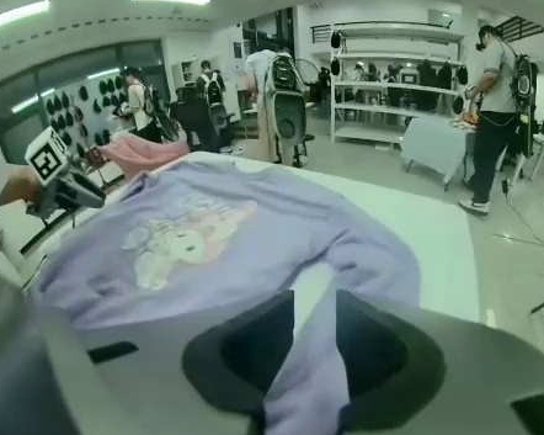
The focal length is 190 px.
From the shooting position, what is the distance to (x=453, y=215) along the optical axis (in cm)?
20.1

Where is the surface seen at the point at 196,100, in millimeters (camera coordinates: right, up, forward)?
(-853, 1202, 1750)

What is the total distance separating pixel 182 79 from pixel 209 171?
4.140 meters

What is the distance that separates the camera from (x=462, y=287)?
124 mm

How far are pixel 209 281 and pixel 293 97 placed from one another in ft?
5.263

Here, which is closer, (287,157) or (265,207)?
(265,207)

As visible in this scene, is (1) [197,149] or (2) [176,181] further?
(1) [197,149]

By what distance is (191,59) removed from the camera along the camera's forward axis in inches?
120.31

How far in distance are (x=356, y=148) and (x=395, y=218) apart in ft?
9.258

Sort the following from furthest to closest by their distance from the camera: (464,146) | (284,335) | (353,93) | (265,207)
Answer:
1. (353,93)
2. (464,146)
3. (265,207)
4. (284,335)

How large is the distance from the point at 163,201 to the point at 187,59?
14.403 ft

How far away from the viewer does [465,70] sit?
3.567 feet

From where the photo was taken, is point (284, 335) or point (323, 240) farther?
point (323, 240)

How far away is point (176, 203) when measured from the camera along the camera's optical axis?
1.161 ft

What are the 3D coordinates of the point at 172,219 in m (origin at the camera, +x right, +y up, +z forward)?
(-0.169, -0.006, 0.311)

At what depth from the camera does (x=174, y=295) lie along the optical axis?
0.631 ft

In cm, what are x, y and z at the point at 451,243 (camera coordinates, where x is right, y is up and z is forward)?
(22.4, -3.9, 16.8)

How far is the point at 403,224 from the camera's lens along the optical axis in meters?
0.213

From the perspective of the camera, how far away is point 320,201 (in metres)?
0.262

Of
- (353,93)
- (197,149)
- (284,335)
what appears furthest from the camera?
(353,93)

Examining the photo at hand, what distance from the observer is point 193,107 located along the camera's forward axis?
5.895ft

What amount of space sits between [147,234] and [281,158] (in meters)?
1.799

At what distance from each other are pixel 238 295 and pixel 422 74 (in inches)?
128.53
